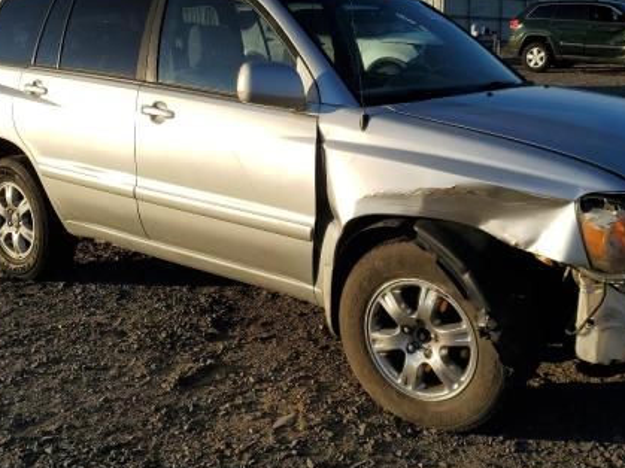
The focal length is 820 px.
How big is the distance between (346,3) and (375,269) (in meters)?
1.56

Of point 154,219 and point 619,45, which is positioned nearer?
point 154,219

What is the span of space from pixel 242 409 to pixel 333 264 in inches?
29.7

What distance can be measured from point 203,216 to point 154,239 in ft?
1.71

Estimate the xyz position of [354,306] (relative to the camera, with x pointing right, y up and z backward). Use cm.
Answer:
(17, -30, -339)

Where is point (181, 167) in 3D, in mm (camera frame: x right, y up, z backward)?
(-639, 325, -4018)

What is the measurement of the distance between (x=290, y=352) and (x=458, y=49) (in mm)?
1871

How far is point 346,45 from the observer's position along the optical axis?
12.5ft

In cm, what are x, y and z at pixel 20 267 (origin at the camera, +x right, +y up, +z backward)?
(-185, -21, -529)

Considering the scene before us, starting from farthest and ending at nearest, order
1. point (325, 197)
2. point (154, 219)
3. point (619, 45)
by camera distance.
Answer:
point (619, 45) → point (154, 219) → point (325, 197)

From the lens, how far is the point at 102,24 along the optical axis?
15.1ft

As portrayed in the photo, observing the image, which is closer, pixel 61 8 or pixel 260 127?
pixel 260 127

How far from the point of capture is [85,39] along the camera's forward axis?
465 centimetres

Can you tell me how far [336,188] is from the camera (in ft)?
11.3

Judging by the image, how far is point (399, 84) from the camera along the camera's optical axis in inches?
151

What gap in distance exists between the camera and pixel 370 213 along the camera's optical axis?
328 centimetres

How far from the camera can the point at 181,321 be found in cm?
458

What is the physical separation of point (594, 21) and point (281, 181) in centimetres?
1752

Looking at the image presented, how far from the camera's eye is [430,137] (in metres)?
3.21

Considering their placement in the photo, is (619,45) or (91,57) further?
(619,45)

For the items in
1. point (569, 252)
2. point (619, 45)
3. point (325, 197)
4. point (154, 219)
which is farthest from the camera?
point (619, 45)

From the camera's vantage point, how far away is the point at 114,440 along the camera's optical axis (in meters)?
3.35

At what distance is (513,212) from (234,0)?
187cm
